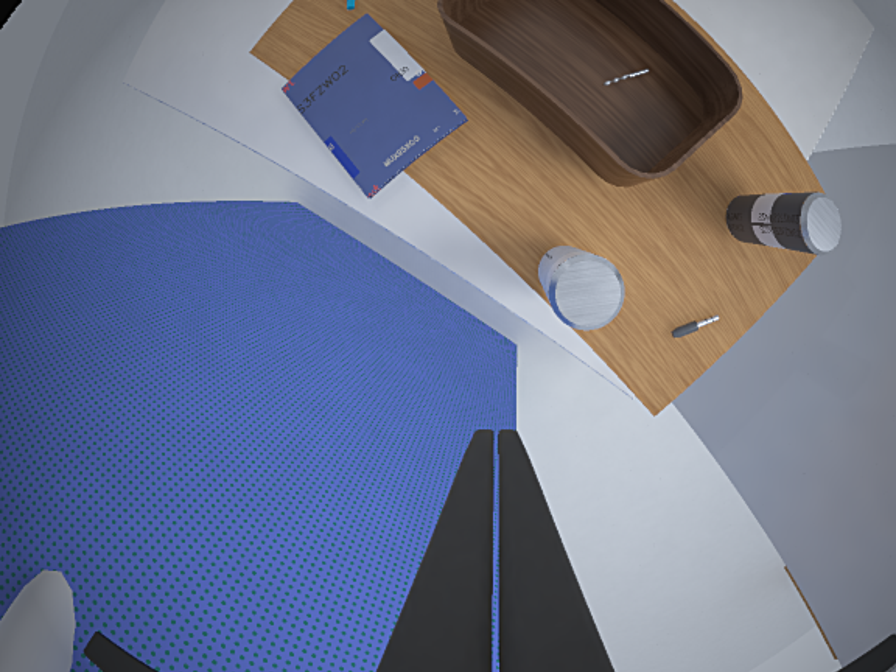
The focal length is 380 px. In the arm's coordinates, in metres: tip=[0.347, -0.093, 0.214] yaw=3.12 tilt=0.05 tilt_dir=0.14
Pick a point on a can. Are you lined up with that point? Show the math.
Can: at (581, 287)
Where the gripper would land: (511, 284)
Offset right in the picture ≈ 0.048 m
Offset up in the picture ≈ 0.020 m
Picture right, in the arm's axes = (cos(yaw), sin(yaw)) = (cos(3.12), sin(3.12)) = (-1.000, 0.022)
Picture up, in the arm's axes = (-sin(yaw), cos(yaw)) = (-0.022, -1.000)
Move = offset right × picture right + offset up × picture up = 0.048 × (-1.000, 0.022) + 0.020 × (-0.022, -1.000) = (-0.048, -0.019) m
Target = tip + move = (0.347, -0.093) + (-0.048, -0.019) = (0.299, -0.112) m
Distance to move = √((-0.048)² + (-0.019)²) = 0.052 m
Lined up (within 0.02 m)? 0.052 ≥ 0.02, so no
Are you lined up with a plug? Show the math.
Plug: at (693, 327)
Where the gripper would land: (511, 284)
Offset right in the picture ≈ 0.199 m
Offset up in the picture ≈ -0.034 m
Picture right, in the arm's axes = (cos(yaw), sin(yaw)) = (cos(3.12), sin(3.12)) = (-1.000, 0.022)
Picture up, in the arm's axes = (-sin(yaw), cos(yaw)) = (-0.022, -1.000)
Move = offset right × picture right + offset up × picture up = 0.199 × (-1.000, 0.022) + (-0.034) × (-0.022, -1.000) = (-0.198, 0.038) m
Target = tip + move = (0.347, -0.093) + (-0.198, 0.038) = (0.149, -0.055) m
Distance to move = √((-0.198)² + 0.038²) = 0.202 m
Lined up (within 0.02 m)? 0.202 ≥ 0.02, so no
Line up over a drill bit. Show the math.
Drill bit: at (626, 77)
Where the gripper would land: (511, 284)
Offset right in the picture ≈ 0.113 m
Offset up in the picture ≈ 0.227 m
Picture right, in the arm's axes = (cos(yaw), sin(yaw)) = (cos(3.12), sin(3.12)) = (-1.000, 0.022)
Picture up, in the arm's axes = (-sin(yaw), cos(yaw)) = (-0.022, -1.000)
Move = offset right × picture right + offset up × picture up = 0.113 × (-1.000, 0.022) + 0.227 × (-0.022, -1.000) = (-0.118, -0.225) m
Target = tip + move = (0.347, -0.093) + (-0.118, -0.225) = (0.229, -0.318) m
Distance to move = √((-0.118)² + (-0.225)²) = 0.254 m
Lined up before moving (within 0.02 m)? 0.254 ≥ 0.02, so no
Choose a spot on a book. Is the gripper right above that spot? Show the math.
Book: at (372, 105)
Where the gripper would land: (511, 284)
Offset right in the picture ≈ -0.142 m
Offset up in the picture ≈ 0.195 m
Picture right, in the arm's axes = (cos(yaw), sin(yaw)) = (cos(3.12), sin(3.12)) = (-1.000, 0.022)
Picture up, in the arm's axes = (-sin(yaw), cos(yaw)) = (-0.022, -1.000)
Move = offset right × picture right + offset up × picture up = -0.142 × (-1.000, 0.022) + 0.195 × (-0.022, -1.000) = (0.138, -0.198) m
Target = tip + move = (0.347, -0.093) + (0.138, -0.198) = (0.485, -0.291) m
Distance to move = √(0.138² + (-0.198)²) = 0.241 m
Lined up (within 0.02 m)? 0.241 ≥ 0.02, so no
